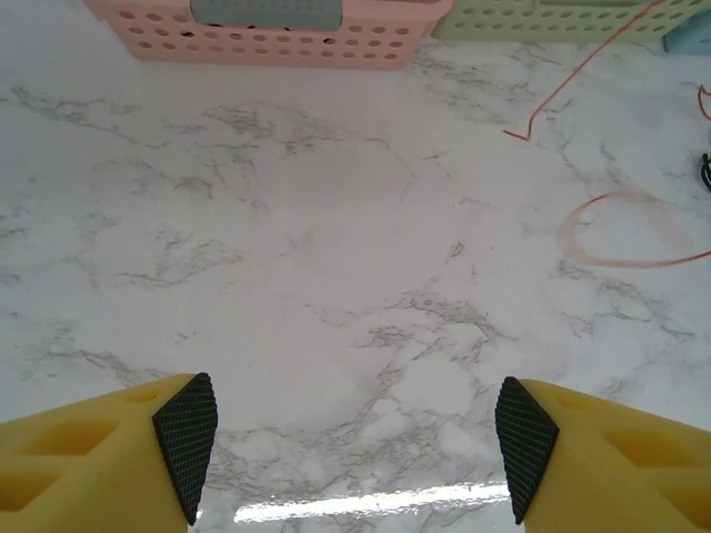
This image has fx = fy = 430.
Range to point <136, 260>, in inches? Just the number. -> 11.1
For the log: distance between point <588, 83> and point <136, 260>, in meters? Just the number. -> 0.368
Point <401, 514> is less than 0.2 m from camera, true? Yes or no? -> no
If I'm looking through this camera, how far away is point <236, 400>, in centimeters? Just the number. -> 28.3
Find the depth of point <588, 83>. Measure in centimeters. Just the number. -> 34.8
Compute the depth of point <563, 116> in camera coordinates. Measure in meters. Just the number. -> 0.341
